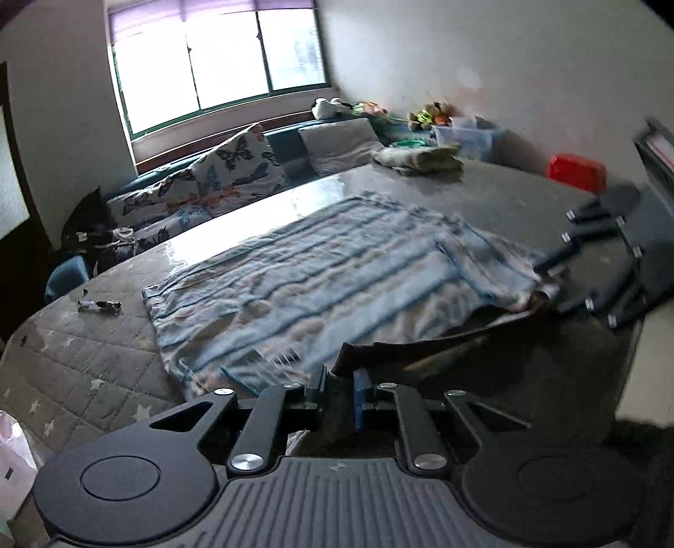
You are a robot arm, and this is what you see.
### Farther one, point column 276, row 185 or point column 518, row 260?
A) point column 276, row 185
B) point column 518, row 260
A) point column 276, row 185

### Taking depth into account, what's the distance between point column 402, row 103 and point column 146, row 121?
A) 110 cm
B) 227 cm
B) 227 cm

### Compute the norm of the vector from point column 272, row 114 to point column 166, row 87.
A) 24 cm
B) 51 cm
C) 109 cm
C) 109 cm

